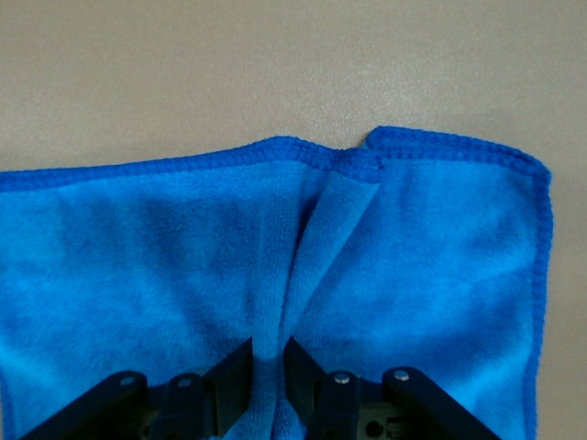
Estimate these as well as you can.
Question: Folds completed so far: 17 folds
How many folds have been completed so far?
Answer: 17 folds have been completed so far.

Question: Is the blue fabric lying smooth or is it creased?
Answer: It is creased, with a fold running up from between the gripper's fingers.

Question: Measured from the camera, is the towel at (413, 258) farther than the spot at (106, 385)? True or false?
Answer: True.

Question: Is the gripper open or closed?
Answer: The gripper is mostly closed, with a narrow gap where fabric is bunched between its fingers.

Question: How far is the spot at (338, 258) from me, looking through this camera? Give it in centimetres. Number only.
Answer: 14.5

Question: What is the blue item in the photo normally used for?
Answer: It is normally used for wiping, cleaning or drying things.

